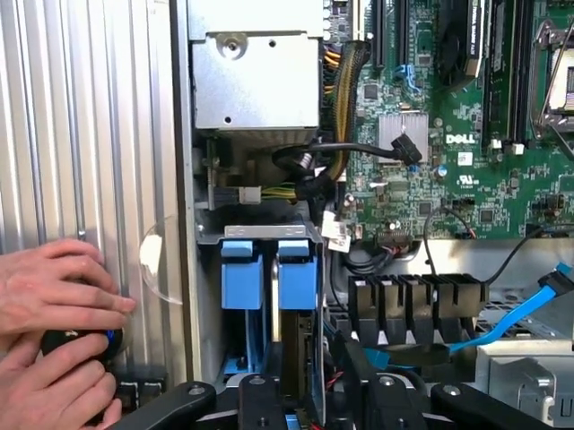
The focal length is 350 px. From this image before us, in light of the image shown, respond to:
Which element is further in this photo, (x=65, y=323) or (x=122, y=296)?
(x=122, y=296)

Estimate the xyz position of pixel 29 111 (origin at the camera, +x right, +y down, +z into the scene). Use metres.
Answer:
(-0.258, -0.108, 0.350)

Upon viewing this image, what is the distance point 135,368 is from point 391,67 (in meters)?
0.398

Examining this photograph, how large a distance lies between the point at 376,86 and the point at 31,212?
1.197ft

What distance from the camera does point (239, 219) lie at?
0.254 meters

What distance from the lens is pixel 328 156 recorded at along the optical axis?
319mm

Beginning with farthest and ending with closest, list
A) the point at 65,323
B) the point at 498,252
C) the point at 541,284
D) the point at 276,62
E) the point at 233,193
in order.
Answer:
the point at 498,252, the point at 65,323, the point at 541,284, the point at 233,193, the point at 276,62

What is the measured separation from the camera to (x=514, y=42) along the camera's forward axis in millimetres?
296

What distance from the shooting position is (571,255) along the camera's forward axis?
0.352m

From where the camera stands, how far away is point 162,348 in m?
0.374

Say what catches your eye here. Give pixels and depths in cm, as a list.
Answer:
- ribbed grey panel (89, 116): 35.1 cm
- disk (299, 272): 19.8 cm

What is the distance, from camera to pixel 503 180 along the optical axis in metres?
0.329

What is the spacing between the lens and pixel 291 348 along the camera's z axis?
0.209 metres

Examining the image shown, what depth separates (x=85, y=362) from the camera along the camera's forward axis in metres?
0.308

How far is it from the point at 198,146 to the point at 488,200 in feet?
0.911

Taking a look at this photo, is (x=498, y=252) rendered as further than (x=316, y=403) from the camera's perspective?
Yes

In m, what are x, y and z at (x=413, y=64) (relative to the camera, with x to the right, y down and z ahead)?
(0.115, -0.140, 0.318)

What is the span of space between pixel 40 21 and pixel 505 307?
1.725ft
